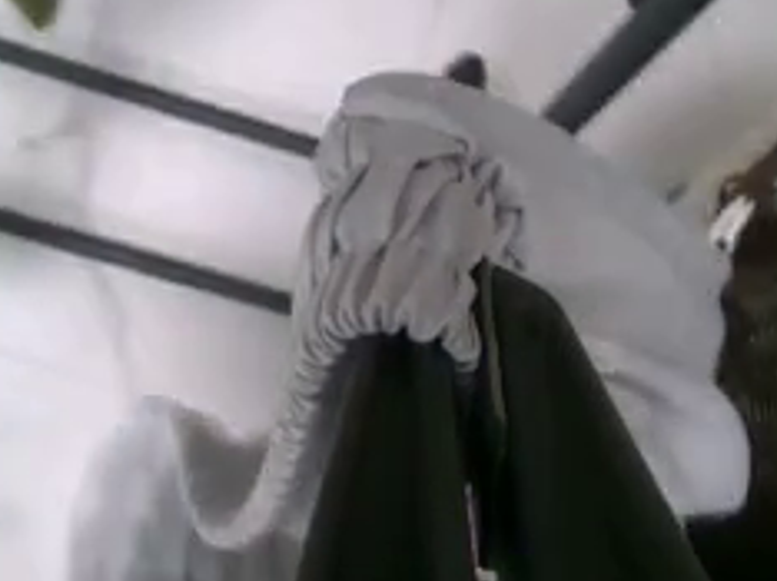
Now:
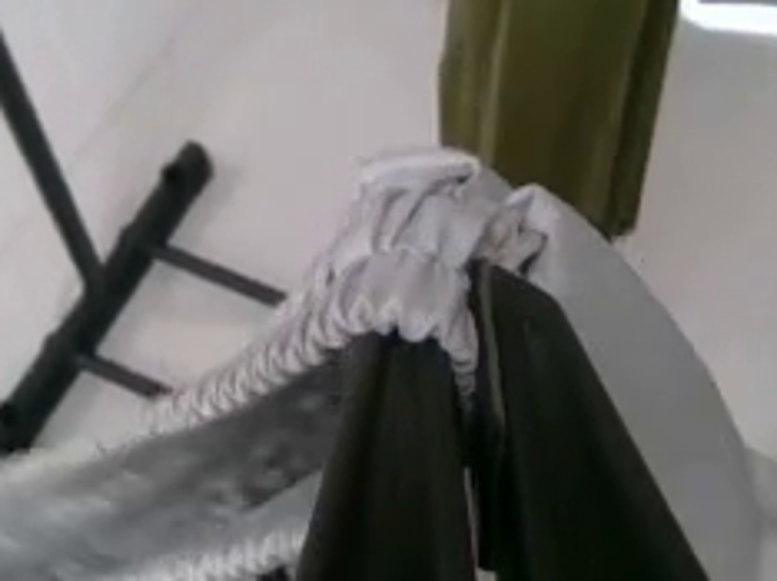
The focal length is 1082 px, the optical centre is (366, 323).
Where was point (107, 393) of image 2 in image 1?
out of view
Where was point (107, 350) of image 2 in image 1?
out of view
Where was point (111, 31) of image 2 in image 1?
out of view
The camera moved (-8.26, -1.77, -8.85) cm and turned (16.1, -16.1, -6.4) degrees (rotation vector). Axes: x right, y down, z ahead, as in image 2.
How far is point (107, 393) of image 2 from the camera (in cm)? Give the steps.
Match in image 1: out of view, so can't triangulate
Depth by eye ≈ 106.6 cm
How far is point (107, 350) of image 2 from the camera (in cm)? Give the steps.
Match in image 1: out of view, so can't triangulate
Depth by eye ≈ 108.9 cm
